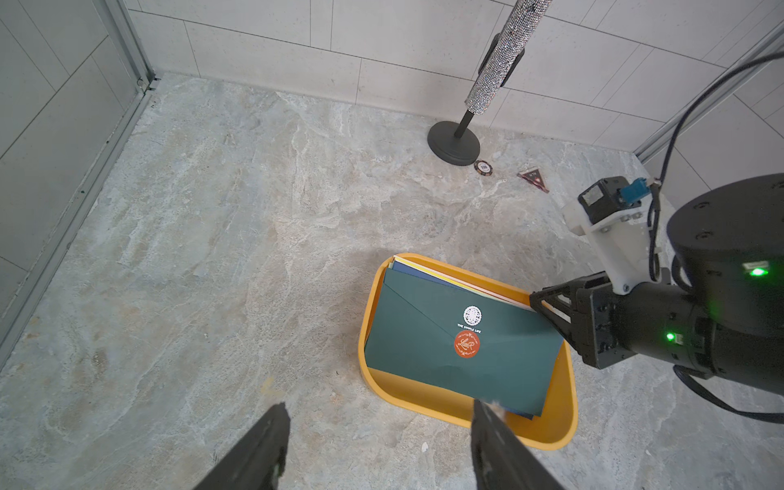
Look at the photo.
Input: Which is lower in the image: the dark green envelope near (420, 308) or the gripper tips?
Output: the gripper tips
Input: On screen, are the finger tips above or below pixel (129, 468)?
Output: above
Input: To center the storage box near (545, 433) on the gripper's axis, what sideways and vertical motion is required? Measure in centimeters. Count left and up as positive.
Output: -17.5, -20.2
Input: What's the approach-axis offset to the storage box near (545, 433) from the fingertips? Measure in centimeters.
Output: 11.8
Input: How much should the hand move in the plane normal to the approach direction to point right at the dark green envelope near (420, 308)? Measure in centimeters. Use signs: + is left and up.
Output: -4.3, -9.8
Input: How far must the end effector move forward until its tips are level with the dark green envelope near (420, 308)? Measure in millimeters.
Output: 182
